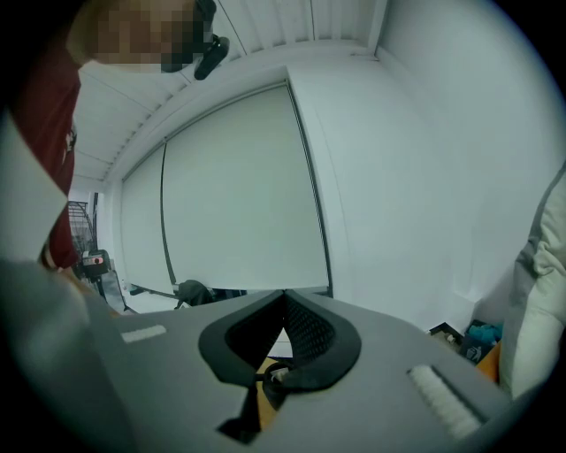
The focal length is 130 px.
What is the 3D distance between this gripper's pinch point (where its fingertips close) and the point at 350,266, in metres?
0.736

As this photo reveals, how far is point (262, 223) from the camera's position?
1.008m

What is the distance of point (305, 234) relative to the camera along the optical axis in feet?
3.102

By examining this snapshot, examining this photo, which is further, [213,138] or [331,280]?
[213,138]

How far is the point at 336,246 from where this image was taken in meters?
0.718

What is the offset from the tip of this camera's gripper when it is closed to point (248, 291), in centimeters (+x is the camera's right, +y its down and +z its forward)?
(-36.4, 66.6, 118.1)

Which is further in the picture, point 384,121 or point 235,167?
point 235,167

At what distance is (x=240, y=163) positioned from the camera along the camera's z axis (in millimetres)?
1062

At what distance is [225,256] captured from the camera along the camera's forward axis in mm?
1067

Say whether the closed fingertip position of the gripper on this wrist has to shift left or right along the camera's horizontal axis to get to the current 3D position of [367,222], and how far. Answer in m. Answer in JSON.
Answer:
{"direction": "right", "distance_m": 0.485}

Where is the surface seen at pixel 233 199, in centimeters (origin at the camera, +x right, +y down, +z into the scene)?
(-41.9, -19.6, 106.3)

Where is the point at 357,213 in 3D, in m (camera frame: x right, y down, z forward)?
(0.421, -0.053, 0.699)

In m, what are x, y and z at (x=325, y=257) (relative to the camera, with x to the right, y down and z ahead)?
(0.303, 0.243, 0.914)

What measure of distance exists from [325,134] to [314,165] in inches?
8.62

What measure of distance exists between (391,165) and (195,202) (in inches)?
62.86

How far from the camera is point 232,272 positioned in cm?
105.2

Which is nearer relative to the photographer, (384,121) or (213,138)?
(384,121)

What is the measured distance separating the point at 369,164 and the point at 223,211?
113.1cm

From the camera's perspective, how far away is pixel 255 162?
3.397ft

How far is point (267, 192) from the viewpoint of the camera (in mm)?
1007

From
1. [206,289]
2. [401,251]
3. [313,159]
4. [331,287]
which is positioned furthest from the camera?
[206,289]

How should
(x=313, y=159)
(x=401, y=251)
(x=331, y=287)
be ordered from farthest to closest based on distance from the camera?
(x=331, y=287) → (x=313, y=159) → (x=401, y=251)

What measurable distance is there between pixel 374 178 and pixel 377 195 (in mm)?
108

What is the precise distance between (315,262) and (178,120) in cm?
221.8

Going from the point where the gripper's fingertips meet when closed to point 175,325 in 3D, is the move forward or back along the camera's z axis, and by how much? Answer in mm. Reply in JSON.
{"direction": "back", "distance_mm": 53}

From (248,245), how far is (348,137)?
1039 millimetres

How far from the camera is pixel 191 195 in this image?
116.2cm
